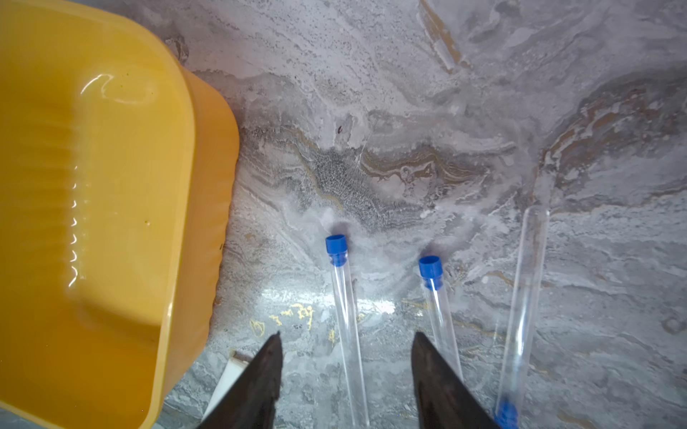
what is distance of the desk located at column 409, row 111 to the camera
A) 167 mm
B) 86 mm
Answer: A
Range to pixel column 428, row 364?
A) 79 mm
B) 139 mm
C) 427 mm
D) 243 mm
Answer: A
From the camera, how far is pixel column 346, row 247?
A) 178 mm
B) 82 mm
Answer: A
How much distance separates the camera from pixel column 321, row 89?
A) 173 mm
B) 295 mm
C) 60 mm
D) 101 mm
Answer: A
